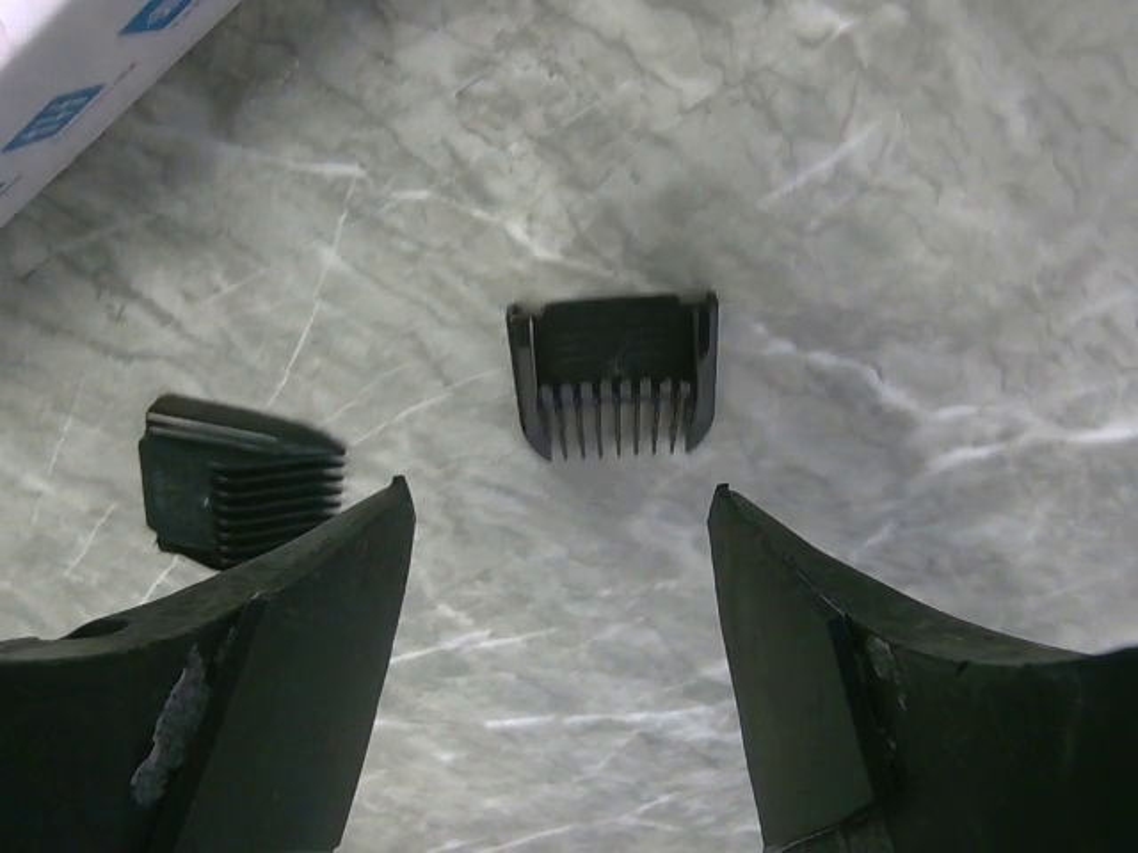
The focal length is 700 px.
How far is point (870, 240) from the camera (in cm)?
16.3
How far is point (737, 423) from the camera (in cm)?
18.9
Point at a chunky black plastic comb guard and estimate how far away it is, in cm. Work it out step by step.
Position in the image: (617, 368)
Edge pixels: (516, 382), (714, 370)
Apparent size = sqrt((714 - 516)^2 + (382 - 370)^2) = 198 px
Physical size: about 5.0 cm
Depth = focal length * physical size / apparent size = 700 * 5.0 / 198 = 17.7 cm
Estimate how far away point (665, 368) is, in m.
0.175
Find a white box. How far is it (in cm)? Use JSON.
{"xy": [77, 57], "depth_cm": 10.0}
